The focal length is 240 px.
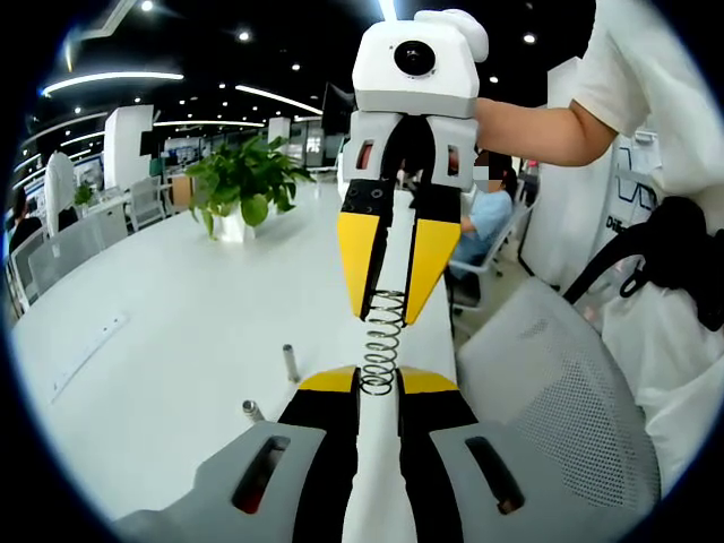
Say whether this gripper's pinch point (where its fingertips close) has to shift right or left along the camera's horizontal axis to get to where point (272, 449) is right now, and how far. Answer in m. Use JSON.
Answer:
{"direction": "left", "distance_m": 0.034}

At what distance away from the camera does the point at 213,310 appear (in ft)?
1.132

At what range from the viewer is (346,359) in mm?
302

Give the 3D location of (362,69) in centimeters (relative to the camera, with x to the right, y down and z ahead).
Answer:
(-0.6, -11.3, 10.5)

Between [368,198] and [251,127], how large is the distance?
6.772 meters

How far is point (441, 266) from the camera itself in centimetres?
10.0

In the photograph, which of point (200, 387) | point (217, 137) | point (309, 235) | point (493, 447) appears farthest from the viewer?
point (217, 137)

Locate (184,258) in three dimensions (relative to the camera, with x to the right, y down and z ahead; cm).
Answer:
(-49.9, -1.5, 49.4)

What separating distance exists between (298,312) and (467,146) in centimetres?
34.7

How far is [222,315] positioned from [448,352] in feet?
1.212

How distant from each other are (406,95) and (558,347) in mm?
266

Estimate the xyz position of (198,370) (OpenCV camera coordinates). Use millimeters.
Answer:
(-231, 142, 233)

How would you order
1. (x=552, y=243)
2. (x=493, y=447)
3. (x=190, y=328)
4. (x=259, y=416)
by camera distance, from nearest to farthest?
(x=493, y=447) < (x=259, y=416) < (x=190, y=328) < (x=552, y=243)

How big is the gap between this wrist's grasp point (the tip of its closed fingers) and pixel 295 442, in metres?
0.069

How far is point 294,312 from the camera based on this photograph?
0.377m

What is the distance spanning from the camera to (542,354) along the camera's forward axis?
20.0 cm

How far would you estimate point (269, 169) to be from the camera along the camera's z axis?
1.745 feet

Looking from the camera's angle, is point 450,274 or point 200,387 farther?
point 450,274

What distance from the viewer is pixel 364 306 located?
10.5cm

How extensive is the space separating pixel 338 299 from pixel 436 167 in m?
0.345

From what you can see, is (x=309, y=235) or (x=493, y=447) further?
(x=309, y=235)

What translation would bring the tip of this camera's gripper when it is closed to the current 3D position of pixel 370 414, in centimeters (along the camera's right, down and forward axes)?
(-0.5, 10.9, 11.3)

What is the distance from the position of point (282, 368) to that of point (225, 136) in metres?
6.785

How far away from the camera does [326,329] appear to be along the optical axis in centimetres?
35.2

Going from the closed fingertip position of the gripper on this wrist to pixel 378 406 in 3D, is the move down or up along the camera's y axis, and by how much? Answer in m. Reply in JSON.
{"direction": "down", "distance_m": 0.105}

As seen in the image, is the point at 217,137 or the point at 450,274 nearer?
the point at 450,274

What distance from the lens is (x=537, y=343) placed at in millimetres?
211
